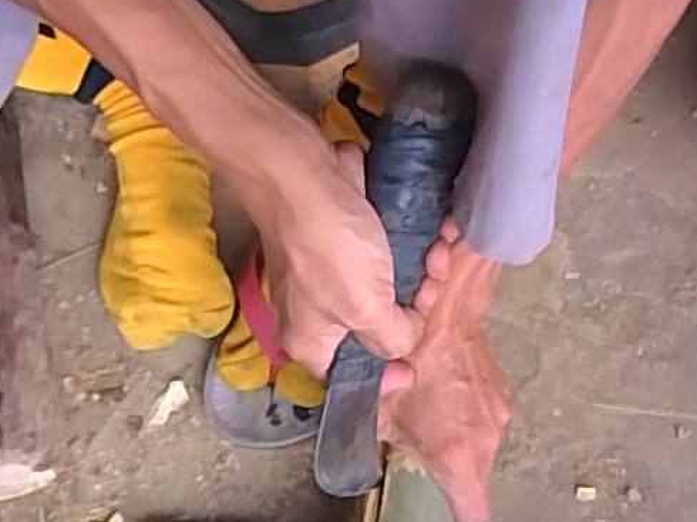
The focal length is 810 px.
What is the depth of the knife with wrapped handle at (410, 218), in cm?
36.4
